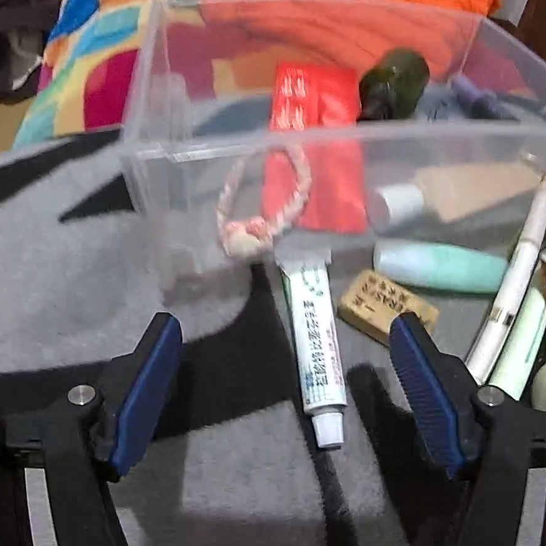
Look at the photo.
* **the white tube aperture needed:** 1.6 cm
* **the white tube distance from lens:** 13.7 cm
